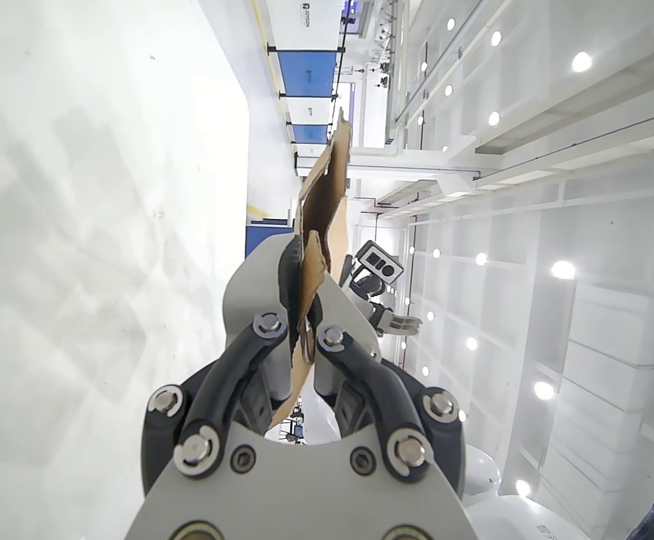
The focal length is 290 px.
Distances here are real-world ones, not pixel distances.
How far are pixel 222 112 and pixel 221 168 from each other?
0.102 metres

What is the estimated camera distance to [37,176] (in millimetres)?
158

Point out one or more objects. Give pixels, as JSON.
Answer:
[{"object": "cardboard", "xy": [325, 192]}]

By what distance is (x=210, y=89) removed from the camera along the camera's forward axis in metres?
0.434

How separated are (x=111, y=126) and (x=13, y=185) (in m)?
0.111

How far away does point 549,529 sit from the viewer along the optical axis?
1.108 feet

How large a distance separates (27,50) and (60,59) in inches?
1.11

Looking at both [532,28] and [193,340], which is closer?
[193,340]

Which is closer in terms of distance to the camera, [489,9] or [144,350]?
[144,350]

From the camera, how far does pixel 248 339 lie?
0.285 ft

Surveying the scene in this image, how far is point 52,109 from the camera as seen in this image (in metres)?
0.164

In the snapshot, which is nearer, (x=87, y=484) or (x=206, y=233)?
(x=87, y=484)

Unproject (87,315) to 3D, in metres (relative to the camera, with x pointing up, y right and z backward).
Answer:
(-0.038, -0.197, -0.212)

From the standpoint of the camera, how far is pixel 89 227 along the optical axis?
20.8 centimetres

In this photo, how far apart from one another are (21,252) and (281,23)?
439.4cm

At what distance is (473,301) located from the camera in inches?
245.44

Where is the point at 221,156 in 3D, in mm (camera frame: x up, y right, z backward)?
(213, -197, -505)

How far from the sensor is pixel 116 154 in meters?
0.234
